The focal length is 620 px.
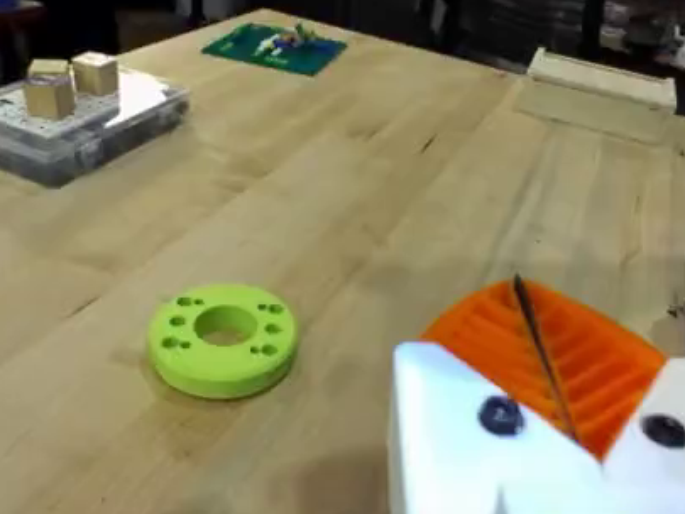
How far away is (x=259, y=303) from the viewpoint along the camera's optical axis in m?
0.40

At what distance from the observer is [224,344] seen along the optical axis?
0.38m

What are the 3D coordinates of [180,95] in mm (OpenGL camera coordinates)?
(-164, 164, -634)

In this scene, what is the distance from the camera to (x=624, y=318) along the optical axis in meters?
0.46

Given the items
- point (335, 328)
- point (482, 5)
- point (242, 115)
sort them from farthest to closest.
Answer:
1. point (482, 5)
2. point (242, 115)
3. point (335, 328)

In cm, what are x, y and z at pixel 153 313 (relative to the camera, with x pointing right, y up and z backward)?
(-12.4, -3.7, -40.9)

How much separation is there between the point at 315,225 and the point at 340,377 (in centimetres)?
17.3

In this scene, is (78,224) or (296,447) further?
(78,224)

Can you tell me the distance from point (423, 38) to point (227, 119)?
156.3cm

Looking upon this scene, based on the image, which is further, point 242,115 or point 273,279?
point 242,115

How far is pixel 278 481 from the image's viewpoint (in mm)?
315

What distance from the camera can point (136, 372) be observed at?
14.35 inches

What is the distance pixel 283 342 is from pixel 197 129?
1.139 feet

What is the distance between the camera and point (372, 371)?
385mm

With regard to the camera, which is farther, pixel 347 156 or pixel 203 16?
pixel 203 16

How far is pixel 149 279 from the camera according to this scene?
43.6cm

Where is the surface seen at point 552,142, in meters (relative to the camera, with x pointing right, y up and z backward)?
(0.248, 0.135, -0.721)

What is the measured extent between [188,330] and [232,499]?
107 mm

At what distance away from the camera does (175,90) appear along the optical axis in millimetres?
640

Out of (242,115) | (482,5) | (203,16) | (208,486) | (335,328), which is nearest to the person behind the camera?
(208,486)

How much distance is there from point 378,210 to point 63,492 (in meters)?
0.34

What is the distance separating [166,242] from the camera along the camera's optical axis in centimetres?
47.5
